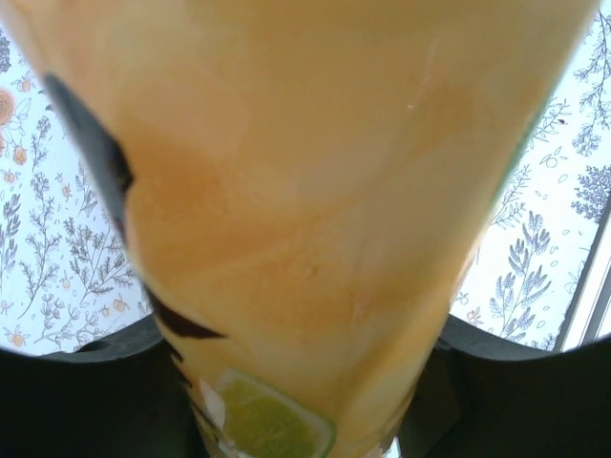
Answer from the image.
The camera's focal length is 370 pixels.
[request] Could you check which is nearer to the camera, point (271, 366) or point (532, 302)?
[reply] Point (271, 366).
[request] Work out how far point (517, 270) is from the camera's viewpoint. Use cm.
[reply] ~28.8 centimeters.
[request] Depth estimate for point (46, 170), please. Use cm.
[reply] ~38.9 centimeters.
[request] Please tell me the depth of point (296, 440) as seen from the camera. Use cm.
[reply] ~7.2 centimeters.
